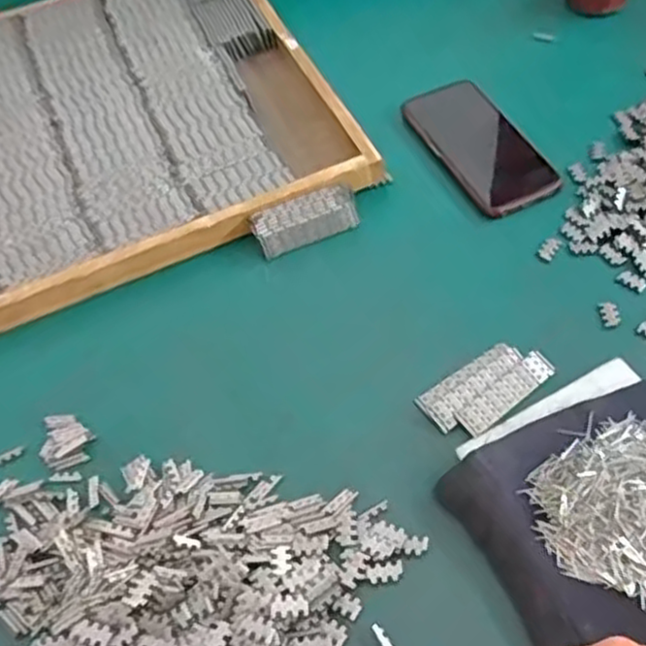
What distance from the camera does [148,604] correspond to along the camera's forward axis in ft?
1.432

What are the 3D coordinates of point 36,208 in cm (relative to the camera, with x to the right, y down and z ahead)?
(-22.2, -8.9, 64.9)

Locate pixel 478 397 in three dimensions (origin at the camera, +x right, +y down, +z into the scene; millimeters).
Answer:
(107, 51, 492)

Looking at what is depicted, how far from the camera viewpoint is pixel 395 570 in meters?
0.433

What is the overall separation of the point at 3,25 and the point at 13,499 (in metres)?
0.520

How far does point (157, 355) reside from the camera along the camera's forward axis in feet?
1.892

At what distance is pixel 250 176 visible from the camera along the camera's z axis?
0.633m

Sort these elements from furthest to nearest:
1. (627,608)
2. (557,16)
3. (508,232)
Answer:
(557,16), (508,232), (627,608)

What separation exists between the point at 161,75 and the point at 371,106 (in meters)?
0.193

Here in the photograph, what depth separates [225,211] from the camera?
0.613 meters

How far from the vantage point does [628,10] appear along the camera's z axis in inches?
28.78

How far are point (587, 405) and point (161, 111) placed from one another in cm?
45.9

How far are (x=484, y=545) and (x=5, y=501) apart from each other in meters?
0.310

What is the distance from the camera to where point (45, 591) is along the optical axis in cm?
46.4

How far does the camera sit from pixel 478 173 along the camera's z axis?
2.008 feet

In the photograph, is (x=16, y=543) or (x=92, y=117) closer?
(x=16, y=543)

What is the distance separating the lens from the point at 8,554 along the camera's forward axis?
0.486 m

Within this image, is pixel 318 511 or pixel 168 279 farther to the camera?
pixel 168 279

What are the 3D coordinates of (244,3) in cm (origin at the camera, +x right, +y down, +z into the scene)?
(-7.1, -31.6, 79.0)

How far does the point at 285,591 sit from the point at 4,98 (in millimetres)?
538

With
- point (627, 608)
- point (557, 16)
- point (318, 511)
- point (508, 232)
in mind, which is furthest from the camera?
point (557, 16)

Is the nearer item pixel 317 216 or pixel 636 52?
pixel 317 216

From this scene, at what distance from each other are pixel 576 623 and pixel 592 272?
0.277 meters
